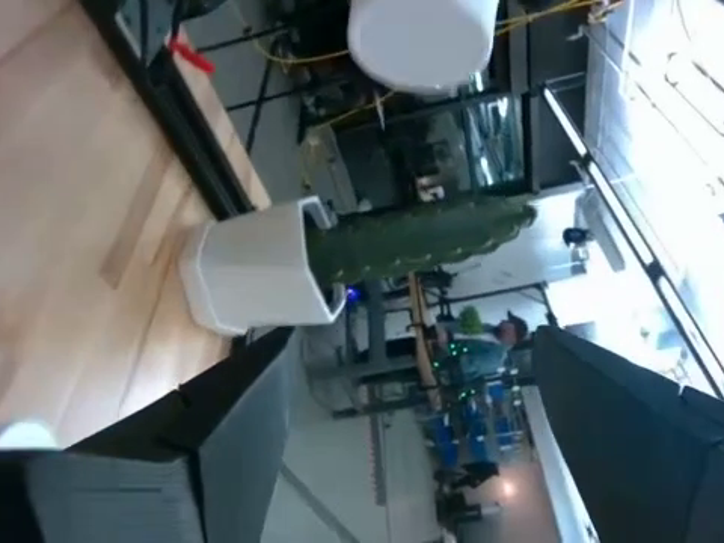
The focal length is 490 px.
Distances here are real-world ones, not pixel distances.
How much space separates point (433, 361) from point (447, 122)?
2.323 m

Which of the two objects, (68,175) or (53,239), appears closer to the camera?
(53,239)

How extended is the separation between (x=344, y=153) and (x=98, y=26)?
438.2cm

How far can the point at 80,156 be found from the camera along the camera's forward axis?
1.311 feet

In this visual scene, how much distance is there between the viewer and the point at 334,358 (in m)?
3.861

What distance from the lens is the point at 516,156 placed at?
4613 millimetres

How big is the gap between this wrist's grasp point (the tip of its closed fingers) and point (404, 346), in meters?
3.623

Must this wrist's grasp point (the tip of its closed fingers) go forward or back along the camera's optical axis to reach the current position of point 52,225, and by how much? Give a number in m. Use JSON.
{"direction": "forward", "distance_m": 0.249}

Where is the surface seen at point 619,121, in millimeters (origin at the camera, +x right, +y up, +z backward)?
(2177, 1269, -4019)

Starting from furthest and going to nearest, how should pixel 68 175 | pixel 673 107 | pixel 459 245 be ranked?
pixel 673 107
pixel 459 245
pixel 68 175

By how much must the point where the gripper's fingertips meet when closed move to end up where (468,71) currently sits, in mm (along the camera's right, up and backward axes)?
(12, 68, -14)

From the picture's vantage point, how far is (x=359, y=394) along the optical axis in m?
3.730

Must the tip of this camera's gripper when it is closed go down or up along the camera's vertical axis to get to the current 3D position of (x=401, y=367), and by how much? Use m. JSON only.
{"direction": "down", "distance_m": 0.640}

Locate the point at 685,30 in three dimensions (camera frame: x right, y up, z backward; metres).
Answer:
(2.194, 1.630, -3.178)

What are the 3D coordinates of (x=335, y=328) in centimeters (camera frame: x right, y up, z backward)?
(-20.8, -45.8, -401.5)

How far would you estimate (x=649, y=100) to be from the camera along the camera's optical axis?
3.635 m

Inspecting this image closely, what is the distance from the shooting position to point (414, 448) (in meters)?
4.693

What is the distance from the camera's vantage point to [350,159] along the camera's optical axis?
4738 millimetres

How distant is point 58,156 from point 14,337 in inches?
5.67

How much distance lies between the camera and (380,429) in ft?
14.821

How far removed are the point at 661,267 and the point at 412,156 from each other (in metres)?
2.501

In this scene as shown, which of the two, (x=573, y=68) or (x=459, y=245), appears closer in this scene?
(x=459, y=245)

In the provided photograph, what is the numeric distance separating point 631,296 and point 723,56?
191.5 cm

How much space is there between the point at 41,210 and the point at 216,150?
277 mm

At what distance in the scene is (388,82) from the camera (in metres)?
0.133

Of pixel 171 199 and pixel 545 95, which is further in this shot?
pixel 545 95

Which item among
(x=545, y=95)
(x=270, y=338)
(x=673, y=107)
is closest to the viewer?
(x=270, y=338)
